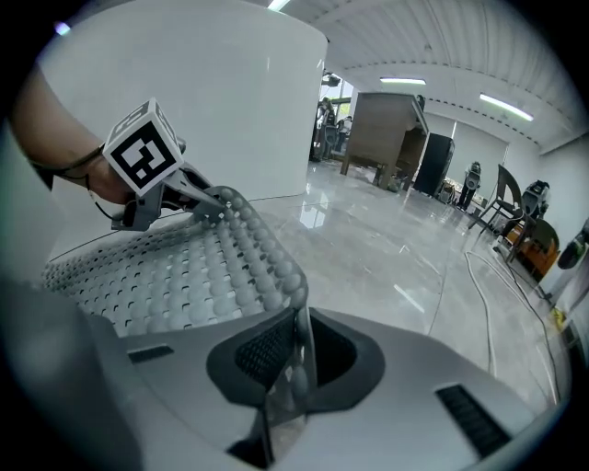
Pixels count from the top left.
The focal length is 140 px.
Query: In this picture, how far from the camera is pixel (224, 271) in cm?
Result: 15.8 cm
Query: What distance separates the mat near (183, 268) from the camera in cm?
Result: 15.6 cm
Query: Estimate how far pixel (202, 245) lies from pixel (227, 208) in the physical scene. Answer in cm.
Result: 8.4 cm
